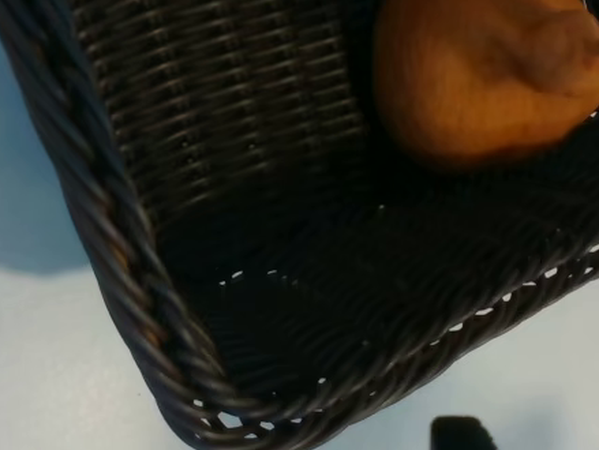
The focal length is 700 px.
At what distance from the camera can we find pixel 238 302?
178mm

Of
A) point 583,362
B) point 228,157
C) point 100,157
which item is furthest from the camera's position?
point 583,362

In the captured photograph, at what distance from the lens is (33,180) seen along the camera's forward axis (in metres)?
0.163

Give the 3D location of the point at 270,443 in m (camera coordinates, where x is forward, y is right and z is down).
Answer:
(0.140, -0.006, 0.044)

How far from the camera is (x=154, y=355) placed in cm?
13.3

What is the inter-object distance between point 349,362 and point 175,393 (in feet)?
0.123

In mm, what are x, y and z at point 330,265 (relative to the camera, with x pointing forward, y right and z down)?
(182, 8, 10)

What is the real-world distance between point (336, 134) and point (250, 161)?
0.027 metres

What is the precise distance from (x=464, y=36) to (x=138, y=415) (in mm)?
129

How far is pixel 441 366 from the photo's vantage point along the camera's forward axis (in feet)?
0.518

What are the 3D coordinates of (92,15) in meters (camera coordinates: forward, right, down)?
(0.160, -0.047, -0.047)

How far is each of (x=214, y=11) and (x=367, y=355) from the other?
90 millimetres

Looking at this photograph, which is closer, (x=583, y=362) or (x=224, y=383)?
(x=224, y=383)

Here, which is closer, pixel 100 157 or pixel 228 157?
pixel 100 157

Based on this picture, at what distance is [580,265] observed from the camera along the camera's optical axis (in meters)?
0.167

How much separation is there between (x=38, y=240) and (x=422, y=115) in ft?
0.330

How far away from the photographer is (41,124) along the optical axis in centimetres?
12.7

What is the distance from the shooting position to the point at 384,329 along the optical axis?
15.6cm

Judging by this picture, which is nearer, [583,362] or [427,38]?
[427,38]

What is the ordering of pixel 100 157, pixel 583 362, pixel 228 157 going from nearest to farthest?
pixel 100 157 → pixel 228 157 → pixel 583 362

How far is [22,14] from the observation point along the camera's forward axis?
4.89 inches

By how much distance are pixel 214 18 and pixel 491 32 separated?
0.069 metres

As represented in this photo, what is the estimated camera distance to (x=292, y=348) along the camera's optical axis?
0.156 metres
